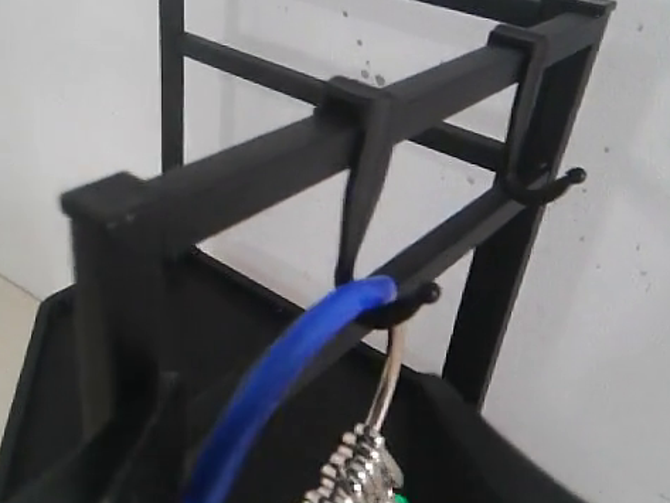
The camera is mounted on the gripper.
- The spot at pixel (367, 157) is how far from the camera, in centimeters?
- ~14.8 centimeters.
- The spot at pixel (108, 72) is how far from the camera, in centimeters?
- ~50.0 centimeters.
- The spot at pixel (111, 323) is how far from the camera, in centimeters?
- ~11.1 centimeters.
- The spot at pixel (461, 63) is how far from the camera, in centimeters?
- ~18.5 centimeters.
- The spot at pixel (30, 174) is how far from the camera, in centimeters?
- ~61.8 centimeters.
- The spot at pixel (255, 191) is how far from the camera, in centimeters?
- ~12.7 centimeters.
